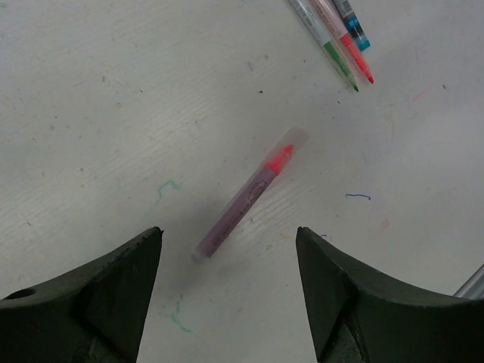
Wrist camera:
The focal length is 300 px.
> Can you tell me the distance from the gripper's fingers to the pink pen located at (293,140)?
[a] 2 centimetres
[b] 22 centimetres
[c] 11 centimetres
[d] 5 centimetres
[c]
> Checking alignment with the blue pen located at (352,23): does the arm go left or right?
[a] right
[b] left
[a]
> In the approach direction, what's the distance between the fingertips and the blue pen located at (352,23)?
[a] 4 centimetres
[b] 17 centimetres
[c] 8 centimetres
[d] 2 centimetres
[b]
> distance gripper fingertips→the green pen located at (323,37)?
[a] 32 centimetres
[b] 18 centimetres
[b]
